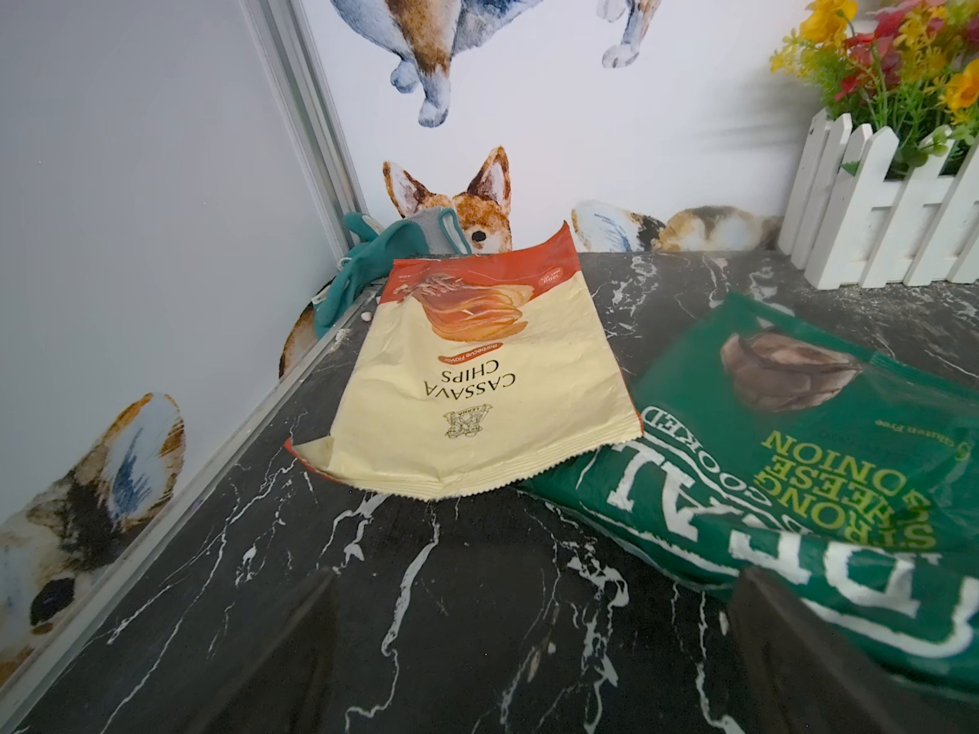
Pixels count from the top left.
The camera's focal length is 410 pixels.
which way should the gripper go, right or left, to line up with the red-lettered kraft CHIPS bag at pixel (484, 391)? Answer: left
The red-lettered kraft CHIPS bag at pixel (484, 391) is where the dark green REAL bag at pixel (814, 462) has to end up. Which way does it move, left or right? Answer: left
